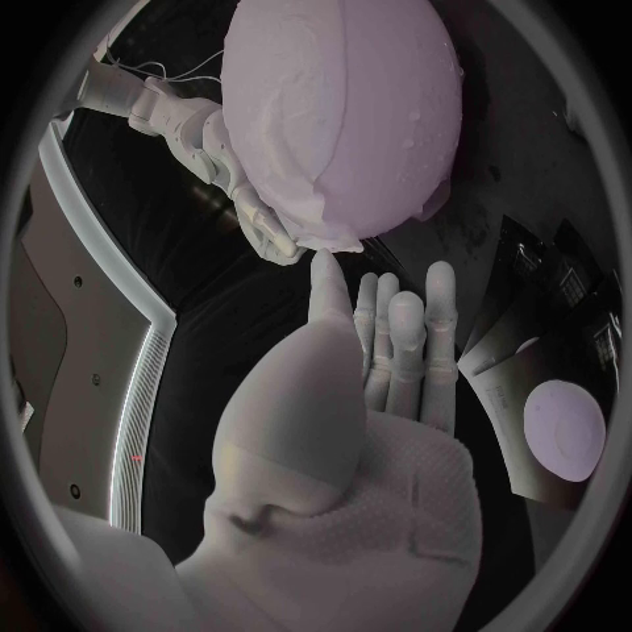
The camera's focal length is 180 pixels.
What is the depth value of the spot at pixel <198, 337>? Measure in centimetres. 98.9
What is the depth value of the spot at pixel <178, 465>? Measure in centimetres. 59.8
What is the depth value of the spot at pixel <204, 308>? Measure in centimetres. 112.2
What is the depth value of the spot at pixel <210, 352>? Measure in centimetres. 86.4
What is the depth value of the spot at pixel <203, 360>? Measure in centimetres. 86.1
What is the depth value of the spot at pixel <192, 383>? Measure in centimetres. 81.0
